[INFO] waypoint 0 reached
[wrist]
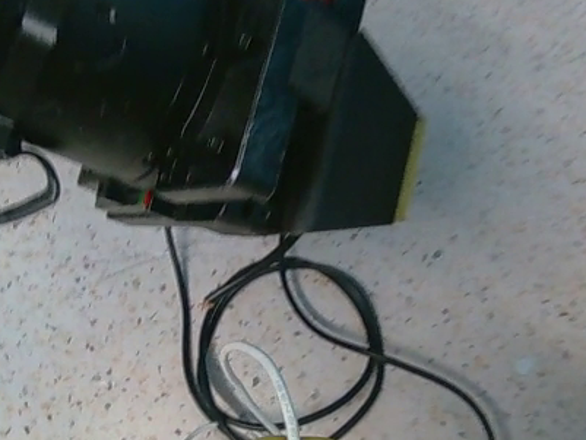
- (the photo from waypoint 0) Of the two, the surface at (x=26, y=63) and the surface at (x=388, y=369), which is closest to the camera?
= surface at (x=26, y=63)
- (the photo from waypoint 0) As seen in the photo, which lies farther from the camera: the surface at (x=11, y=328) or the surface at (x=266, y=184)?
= surface at (x=11, y=328)
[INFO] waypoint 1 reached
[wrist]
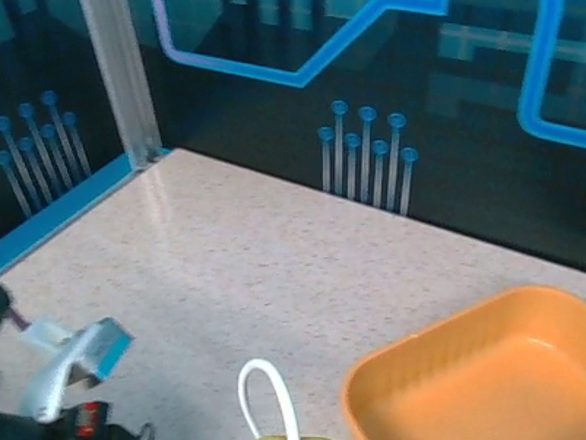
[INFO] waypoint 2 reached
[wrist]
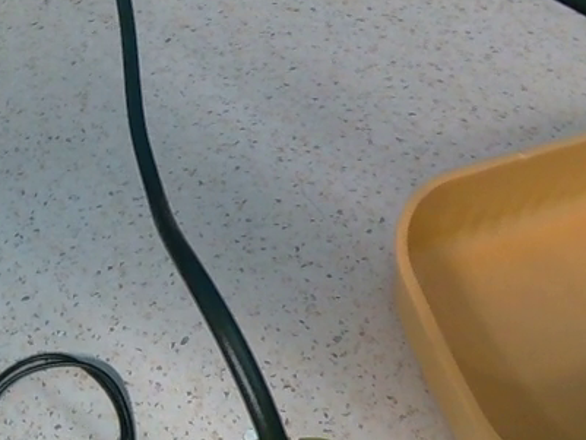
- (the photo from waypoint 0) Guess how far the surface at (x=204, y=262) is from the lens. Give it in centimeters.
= 28
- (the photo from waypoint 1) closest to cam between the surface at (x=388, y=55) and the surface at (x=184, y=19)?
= surface at (x=388, y=55)
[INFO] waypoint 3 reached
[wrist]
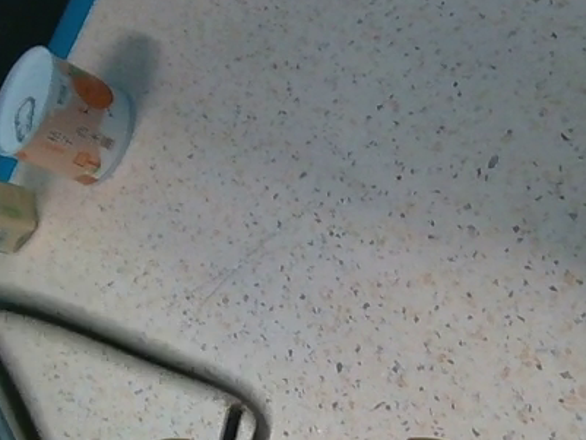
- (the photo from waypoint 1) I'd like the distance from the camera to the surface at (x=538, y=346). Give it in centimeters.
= 53
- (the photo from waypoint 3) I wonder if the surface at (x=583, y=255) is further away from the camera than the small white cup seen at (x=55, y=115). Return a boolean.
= False
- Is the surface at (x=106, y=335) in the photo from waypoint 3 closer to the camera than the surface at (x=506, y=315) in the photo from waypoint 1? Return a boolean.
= True
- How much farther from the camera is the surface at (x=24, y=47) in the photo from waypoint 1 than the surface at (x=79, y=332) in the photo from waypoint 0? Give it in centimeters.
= 44
